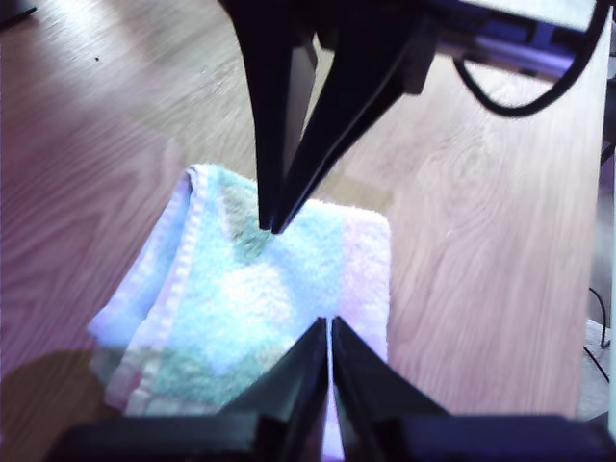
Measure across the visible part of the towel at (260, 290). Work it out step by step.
Actual span ≈ 12.8 cm
Edge pixels: (116, 290), (388, 290)
Span in pixels = 388 - 116 = 272 px
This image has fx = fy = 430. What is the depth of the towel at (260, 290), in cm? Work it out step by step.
Distance from the camera = focal length × actual span / span in pixels = 430 × 12.8 / 272 = 20.2 cm
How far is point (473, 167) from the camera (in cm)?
32.6
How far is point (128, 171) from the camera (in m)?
0.266
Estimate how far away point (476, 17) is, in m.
0.144
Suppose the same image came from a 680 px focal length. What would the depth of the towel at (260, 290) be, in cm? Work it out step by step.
Distance from the camera = focal length × actual span / span in pixels = 680 × 12.8 / 272 = 32.0 cm
